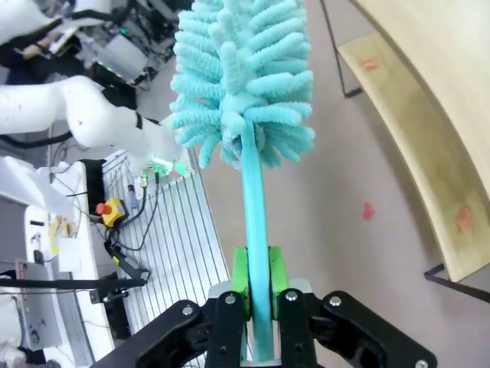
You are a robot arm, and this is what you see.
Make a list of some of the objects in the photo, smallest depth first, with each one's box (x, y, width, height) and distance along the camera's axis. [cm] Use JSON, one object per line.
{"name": "wooden shelf", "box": [338, 34, 152, 247], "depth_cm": 29.5}
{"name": "red scrap", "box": [363, 202, 12, 19], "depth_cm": 48.3}

